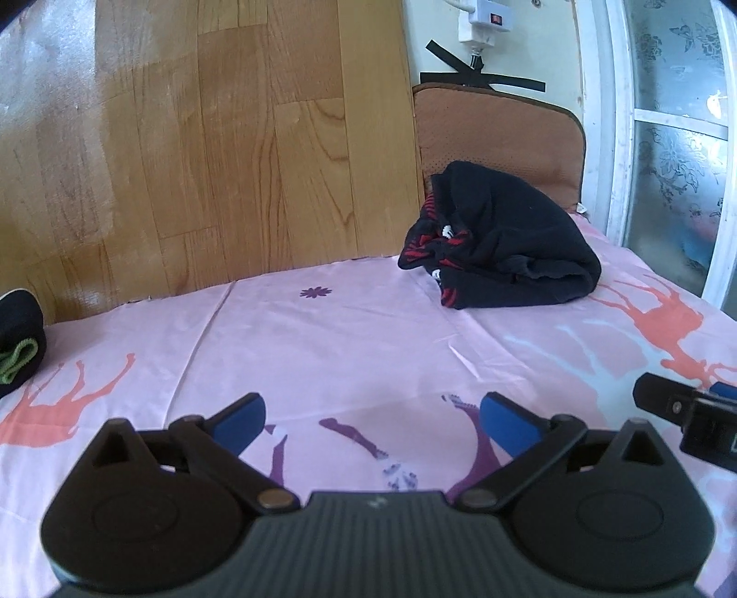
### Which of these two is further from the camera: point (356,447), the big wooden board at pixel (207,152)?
big wooden board at pixel (207,152)

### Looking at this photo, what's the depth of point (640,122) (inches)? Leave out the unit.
15.4

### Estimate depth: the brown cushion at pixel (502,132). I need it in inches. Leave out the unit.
16.6

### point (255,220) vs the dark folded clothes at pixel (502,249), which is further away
point (255,220)

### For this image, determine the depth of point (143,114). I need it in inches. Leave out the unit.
11.4

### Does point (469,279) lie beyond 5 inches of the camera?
Yes.

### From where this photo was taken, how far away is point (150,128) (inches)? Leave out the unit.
11.9

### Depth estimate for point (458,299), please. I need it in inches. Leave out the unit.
11.3

